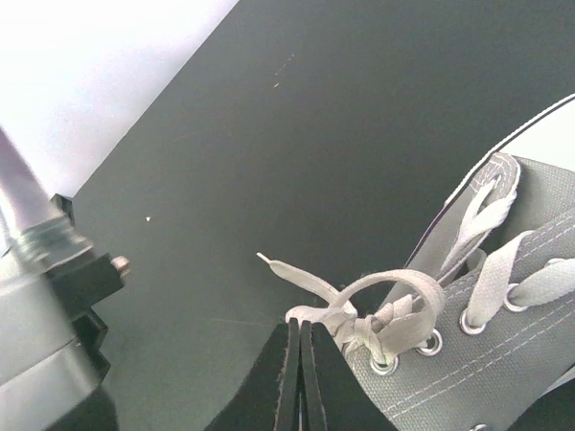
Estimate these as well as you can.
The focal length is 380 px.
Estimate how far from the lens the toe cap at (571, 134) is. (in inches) about 5.9 inches
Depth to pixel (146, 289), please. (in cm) about 35.5 centimetres
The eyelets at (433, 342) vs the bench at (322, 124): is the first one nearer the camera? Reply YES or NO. YES
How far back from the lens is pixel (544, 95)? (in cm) about 20.9 centimetres
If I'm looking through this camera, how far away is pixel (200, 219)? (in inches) about 14.0 inches
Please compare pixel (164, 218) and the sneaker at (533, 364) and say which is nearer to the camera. the sneaker at (533, 364)
